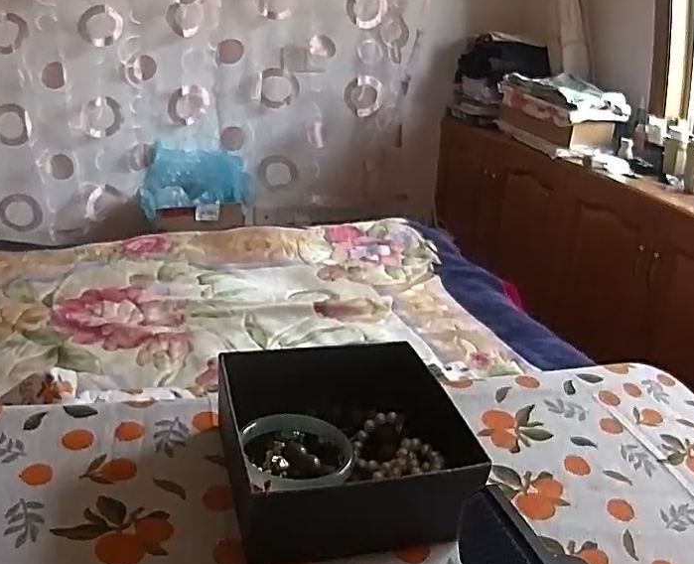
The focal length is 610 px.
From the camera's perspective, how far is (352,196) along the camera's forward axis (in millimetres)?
2342

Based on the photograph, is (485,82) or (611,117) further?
(485,82)

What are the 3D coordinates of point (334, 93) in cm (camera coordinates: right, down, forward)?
(-2.9, -68.8, 217.5)

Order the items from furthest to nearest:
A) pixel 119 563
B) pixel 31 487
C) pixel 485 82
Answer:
pixel 485 82, pixel 31 487, pixel 119 563

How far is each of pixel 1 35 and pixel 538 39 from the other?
1995mm

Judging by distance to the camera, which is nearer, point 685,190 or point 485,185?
point 685,190

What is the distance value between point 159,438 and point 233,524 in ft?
0.30

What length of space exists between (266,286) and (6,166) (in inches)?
47.26

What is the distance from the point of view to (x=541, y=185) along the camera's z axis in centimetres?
189.9

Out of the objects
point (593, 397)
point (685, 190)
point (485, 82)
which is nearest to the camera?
point (593, 397)

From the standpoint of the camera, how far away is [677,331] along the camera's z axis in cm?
141.7

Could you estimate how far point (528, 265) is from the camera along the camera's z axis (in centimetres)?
199.0

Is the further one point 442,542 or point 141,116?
point 141,116

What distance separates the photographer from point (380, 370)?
0.40 m

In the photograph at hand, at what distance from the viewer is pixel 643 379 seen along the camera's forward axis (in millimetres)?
506

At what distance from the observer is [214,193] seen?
2073 mm

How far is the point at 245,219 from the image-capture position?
2.04 m

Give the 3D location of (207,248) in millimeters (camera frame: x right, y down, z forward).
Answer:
(-333, -81, 1436)

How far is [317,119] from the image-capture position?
7.186ft

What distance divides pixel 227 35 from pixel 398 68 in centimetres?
64.8

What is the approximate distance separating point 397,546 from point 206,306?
3.080ft

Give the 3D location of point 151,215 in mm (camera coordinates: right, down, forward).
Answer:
(-648, -227, 1965)

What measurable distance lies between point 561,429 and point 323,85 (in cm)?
192.5
